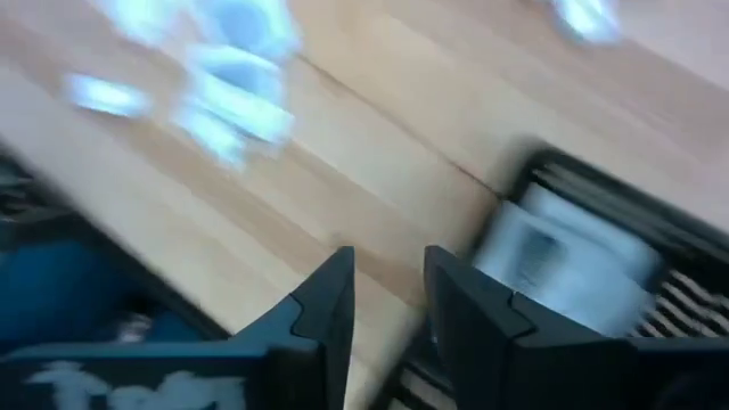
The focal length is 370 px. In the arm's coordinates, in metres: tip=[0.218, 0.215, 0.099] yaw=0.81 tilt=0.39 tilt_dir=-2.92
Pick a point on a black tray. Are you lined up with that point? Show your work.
Black tray: at (680, 301)
Spot straight below the gripper: (444, 212)
Gap right in the image ≈ 0.112 m
Gap up in the image ≈ -0.037 m
Image right, in the arm's axes = (cos(yaw), sin(yaw)) = (cos(0.81), sin(0.81)) = (0.689, 0.724)
Image up, in the arm's axes = (-sin(yaw), cos(yaw)) = (-0.724, 0.689)
Move = gap right × image right + gap up × image up = 0.112 × (0.689, 0.724) + (-0.037) × (-0.724, 0.689) = (0.104, 0.056) m
Goal = tip + move = (0.218, 0.215) + (0.104, 0.056) = (0.322, 0.271) m
Length of the move = √(0.104² + 0.056²) = 0.118 m
Lined up (within 0.02 m)? 0.118 ≥ 0.02, so no
